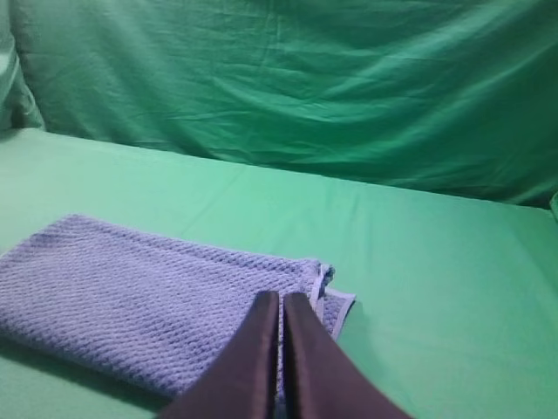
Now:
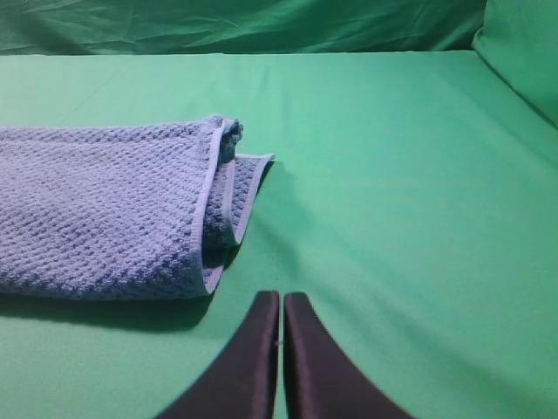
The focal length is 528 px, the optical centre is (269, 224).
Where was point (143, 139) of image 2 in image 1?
[255, 267]
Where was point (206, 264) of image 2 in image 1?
hidden
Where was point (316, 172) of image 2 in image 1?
[389, 317]
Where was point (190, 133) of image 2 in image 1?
[292, 270]
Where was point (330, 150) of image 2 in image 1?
[403, 298]
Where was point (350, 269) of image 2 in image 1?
out of view
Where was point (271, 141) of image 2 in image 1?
[355, 280]
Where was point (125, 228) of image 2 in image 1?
hidden
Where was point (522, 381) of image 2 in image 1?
out of view
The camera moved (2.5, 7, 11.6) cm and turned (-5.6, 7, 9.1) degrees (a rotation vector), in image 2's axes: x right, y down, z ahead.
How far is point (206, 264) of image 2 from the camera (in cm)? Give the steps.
Match in image 1: hidden, so can't triangulate
Depth: about 34.2 cm
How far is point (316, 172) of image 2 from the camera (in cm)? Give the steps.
Match in image 1: (389, 317)
Lens distortion: small
Without the rotation = (389, 317) rotated by (5.6, -7, -9.1) degrees = (331, 249)
Disparity in y = 249 - 172 = 77 px
Pixels from centre = 249 - 224 = 25 px
Depth = (focal length * move down - pixels from centre * move ahead) / disparity = (528 * 7 - 25 * 11.6) / 77 = (3696 - 290) / 77 = 3406 / 77 = 44.2 cm
